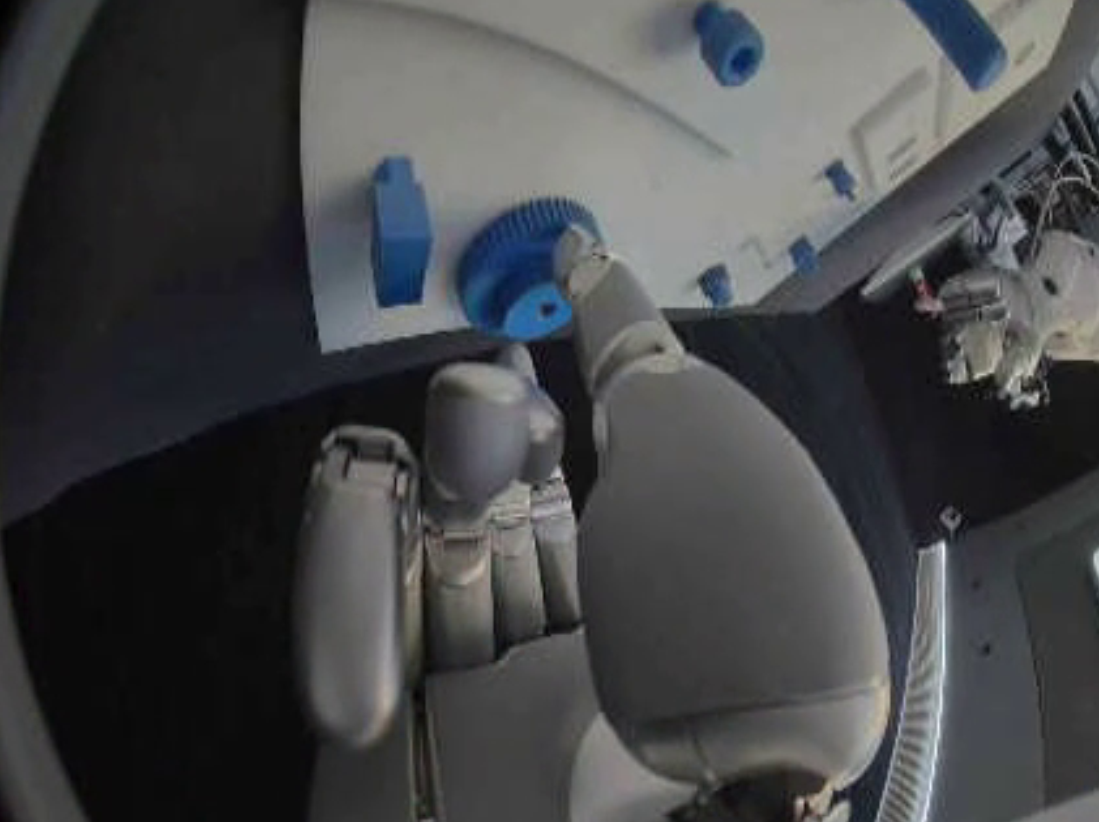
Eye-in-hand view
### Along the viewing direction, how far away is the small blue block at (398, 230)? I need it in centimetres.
6.5cm or so.

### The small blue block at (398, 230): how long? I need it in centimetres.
It's about 3.2cm long.

